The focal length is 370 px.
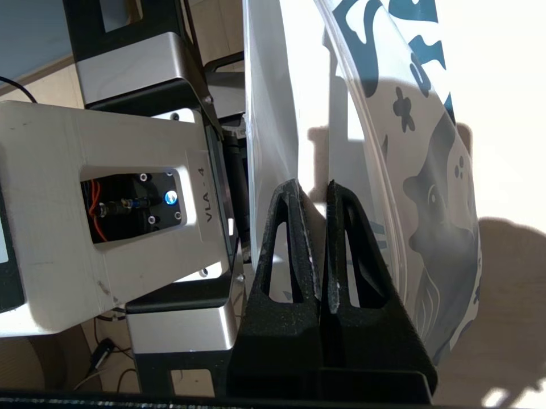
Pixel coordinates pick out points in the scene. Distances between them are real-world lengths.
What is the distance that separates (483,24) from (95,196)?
392 millimetres

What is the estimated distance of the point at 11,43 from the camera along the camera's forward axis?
41.85 inches

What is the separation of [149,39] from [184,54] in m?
0.042

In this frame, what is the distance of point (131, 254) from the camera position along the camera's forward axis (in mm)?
281

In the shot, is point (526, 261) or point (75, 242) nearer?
point (526, 261)

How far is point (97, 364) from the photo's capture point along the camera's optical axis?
140.5cm

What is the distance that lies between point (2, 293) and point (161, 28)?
1.055 feet

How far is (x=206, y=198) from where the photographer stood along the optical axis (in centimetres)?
40.7

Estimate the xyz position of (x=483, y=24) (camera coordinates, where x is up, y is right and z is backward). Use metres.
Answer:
(0.092, 0.108, -0.185)

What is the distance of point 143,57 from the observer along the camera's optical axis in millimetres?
413

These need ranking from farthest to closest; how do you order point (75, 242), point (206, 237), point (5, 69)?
point (5, 69)
point (206, 237)
point (75, 242)

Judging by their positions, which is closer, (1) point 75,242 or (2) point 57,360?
(1) point 75,242

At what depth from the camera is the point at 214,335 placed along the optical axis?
0.418m

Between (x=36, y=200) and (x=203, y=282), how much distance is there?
0.247 meters

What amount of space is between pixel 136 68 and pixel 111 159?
0.188m

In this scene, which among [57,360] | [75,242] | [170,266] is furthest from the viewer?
[57,360]

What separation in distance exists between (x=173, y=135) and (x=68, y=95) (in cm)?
114.3

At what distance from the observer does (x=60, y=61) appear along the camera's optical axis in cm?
123.7

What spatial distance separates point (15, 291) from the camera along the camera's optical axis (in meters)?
0.195

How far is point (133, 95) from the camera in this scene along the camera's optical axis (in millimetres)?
429

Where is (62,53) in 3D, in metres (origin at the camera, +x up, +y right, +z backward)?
(0.483, -0.672, -1.186)

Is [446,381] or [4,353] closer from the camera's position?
[446,381]

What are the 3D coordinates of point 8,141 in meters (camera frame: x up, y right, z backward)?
(0.034, -0.143, -0.202)
